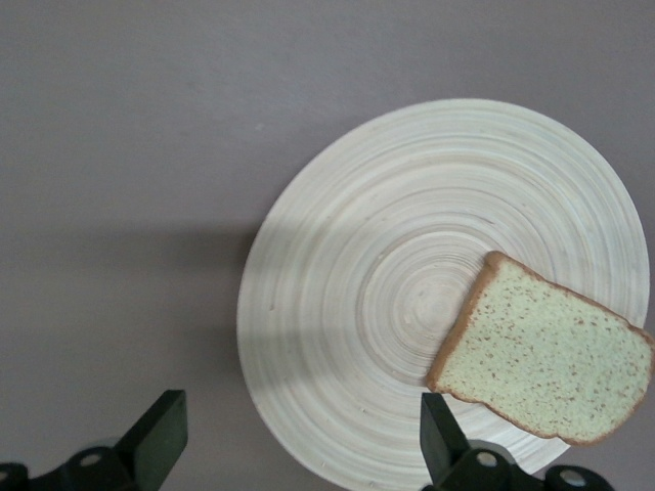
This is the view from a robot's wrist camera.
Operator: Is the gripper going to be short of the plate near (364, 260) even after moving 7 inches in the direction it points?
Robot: No
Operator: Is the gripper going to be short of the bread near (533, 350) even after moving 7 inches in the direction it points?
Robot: No
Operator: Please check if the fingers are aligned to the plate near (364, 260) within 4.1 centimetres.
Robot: No
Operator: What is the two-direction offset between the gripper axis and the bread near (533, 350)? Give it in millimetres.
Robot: Right by 159 millimetres / down by 22 millimetres
